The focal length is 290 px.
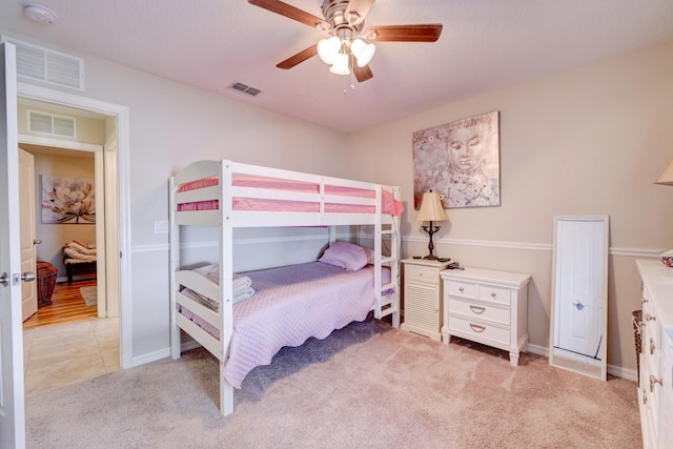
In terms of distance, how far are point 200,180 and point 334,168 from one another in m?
2.20

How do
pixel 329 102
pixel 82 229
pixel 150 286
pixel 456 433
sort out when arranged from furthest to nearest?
pixel 82 229 > pixel 329 102 > pixel 150 286 > pixel 456 433

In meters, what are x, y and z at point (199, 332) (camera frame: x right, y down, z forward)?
(-0.99, 0.78, 2.06)

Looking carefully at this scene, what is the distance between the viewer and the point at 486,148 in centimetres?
276

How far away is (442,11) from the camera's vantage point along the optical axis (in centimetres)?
168

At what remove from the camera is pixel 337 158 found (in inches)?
158

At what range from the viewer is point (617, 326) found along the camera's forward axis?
219 centimetres

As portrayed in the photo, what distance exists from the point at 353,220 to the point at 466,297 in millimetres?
1228

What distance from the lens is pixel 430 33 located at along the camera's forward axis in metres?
1.48

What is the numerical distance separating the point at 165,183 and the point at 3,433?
177cm

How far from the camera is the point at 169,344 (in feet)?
8.30

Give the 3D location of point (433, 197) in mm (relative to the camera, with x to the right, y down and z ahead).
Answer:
(1004, -282, 2953)

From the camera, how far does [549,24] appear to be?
1793 mm

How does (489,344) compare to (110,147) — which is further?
(110,147)

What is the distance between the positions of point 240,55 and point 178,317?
7.03ft

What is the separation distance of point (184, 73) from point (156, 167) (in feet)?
2.73

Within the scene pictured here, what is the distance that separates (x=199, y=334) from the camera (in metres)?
2.05

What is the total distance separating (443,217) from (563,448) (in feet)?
6.27

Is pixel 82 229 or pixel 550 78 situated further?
pixel 82 229

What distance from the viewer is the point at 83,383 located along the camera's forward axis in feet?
6.86

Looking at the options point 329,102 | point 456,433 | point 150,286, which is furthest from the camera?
point 329,102

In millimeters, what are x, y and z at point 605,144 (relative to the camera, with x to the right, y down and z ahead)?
(2085, -620, 2221)

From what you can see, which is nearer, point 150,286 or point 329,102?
point 150,286
